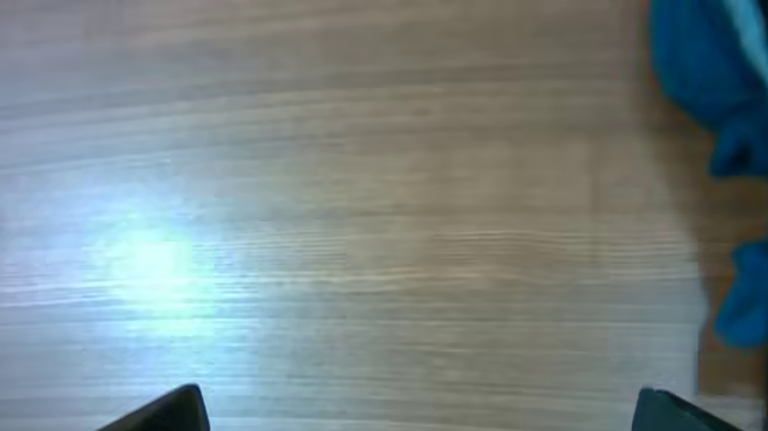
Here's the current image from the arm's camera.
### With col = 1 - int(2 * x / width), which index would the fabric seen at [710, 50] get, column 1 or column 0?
Column 0

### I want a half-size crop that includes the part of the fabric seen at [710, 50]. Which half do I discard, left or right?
Left

